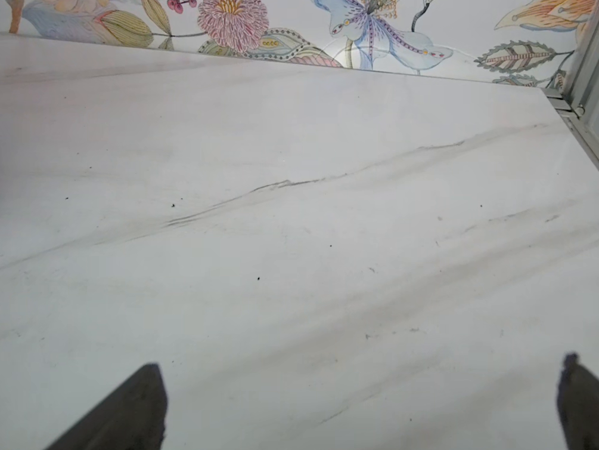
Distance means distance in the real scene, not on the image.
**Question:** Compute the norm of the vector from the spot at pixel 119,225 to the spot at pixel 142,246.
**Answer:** 2.7 centimeters

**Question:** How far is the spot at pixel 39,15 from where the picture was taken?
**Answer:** 54.9 centimeters

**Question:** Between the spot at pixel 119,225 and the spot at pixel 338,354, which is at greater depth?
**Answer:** the spot at pixel 119,225

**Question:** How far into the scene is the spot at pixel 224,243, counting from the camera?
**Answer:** 28.8 centimeters

